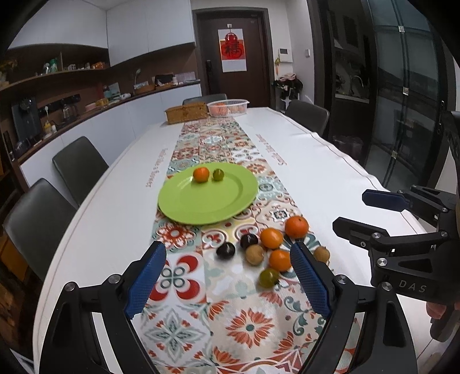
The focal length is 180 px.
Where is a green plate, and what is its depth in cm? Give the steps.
Pixel: (187, 201)
Edge pixels: (159, 207), (255, 179)
Size in pixels = √((255 - 159)² + (207 - 179)²) = 100 px
True size ≈ 21.6 cm
Depth = focal length · true size / size in pixels = 180 · 21.6 / 100 = 38.9 cm
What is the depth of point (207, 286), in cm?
22.6
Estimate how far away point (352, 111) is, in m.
1.655
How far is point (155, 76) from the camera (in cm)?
169.5
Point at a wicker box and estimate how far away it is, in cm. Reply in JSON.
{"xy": [195, 110], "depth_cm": 97.9}
